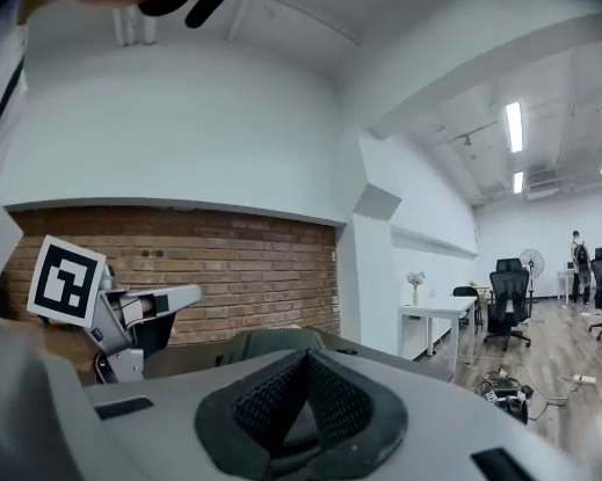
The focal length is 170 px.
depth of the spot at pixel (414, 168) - 198 centimeters
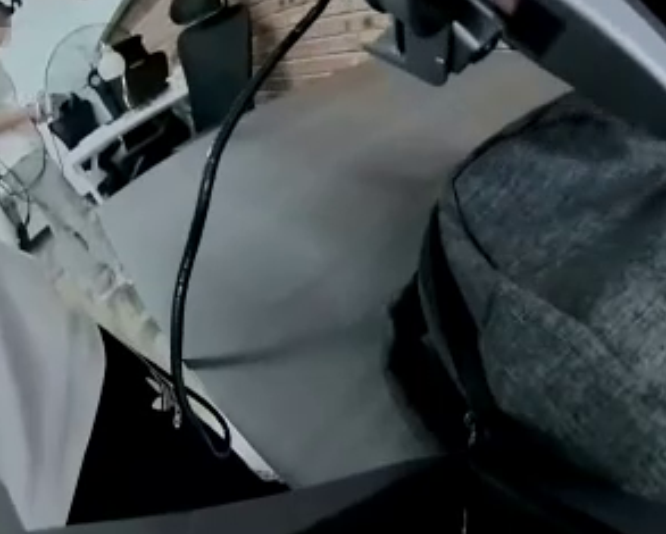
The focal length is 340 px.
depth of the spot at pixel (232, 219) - 37 centimeters
